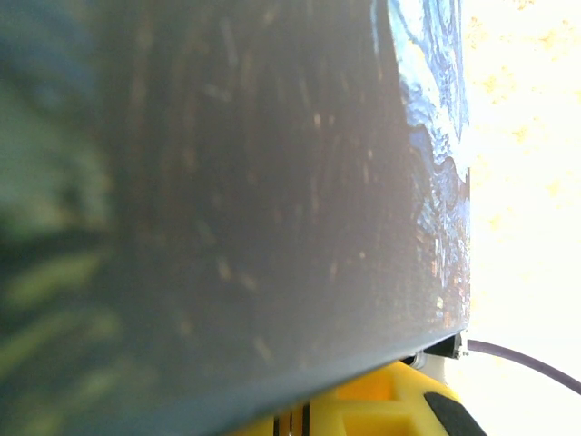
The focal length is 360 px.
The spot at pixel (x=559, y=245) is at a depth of 53.4 cm.
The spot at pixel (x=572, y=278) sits 52.9 cm from the camera.
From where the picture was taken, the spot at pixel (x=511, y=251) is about 55.7 cm away.
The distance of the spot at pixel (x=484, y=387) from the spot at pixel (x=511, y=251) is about 22.0 cm.
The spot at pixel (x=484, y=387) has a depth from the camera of 56.0 cm.
